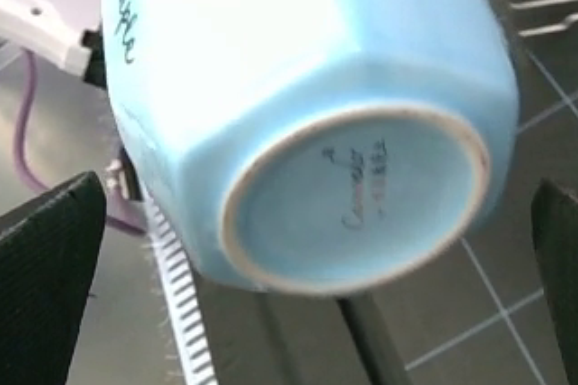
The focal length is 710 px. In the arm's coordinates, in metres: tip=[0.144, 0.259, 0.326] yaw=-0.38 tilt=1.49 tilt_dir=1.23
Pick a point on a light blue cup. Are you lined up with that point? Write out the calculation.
Light blue cup: pixel (313, 78)
Where the gripper would land, going straight down: (316, 189)
Offset right in the image ~ 0.023 m
Offset up in the image ~ -0.008 m (as if seen from straight overhead; perspective puts the point's pixel above the landing spot)
Image right, in the arm's axes = (cos(yaw), sin(yaw)) = (cos(-0.38), sin(-0.38)) = (0.929, -0.371)
Image up, in the arm's axes = (-sin(yaw), cos(yaw)) = (0.371, 0.929)
Move = offset right * image right + offset up * image up = 0.023 * (0.929, -0.371) + (-0.008) * (0.371, 0.929) = (0.018, -0.016) m
New position = tip + move = (0.144, 0.259) + (0.018, -0.016) = (0.162, 0.243) m
Length of the move = sqrt(0.018**2 + (-0.016)**2) = 0.024 m
Lined up (within 0.02 m)? 0.024 >= 0.02, so no
